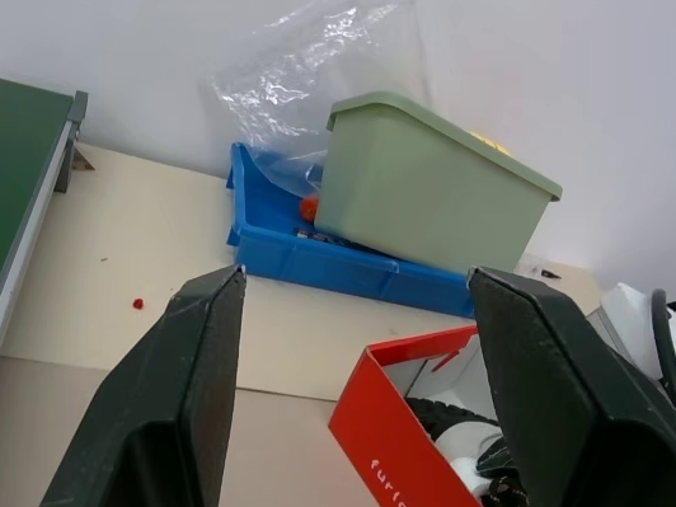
Would you say the spot at (331, 160) sits under 25 cm away from the camera? Reply YES or NO. -> NO
i need the depth for the spot at (167, 65)
Report lengths in centimetres. A rough figure will do. -> 59 cm
Estimate, in the real 3D scene, the distance from the spot at (416, 474) to the spot at (331, 160). Report lengths in centimetres. A rough figure will do. -> 35 cm
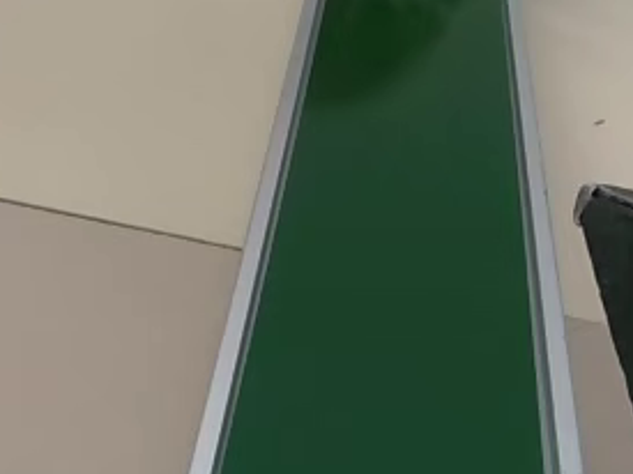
Would you say the spot at (314, 12) sits under 97 cm away from the camera? Reply YES or NO. -> YES
i need the depth for the spot at (58, 90)
Report lengths in centimetres. A rough figure will do. -> 45 cm
Estimate, in the real 3D scene, the distance from the spot at (245, 79) to the spot at (58, 90). Report lengths in centimetres. A rough figure will do. -> 10 cm
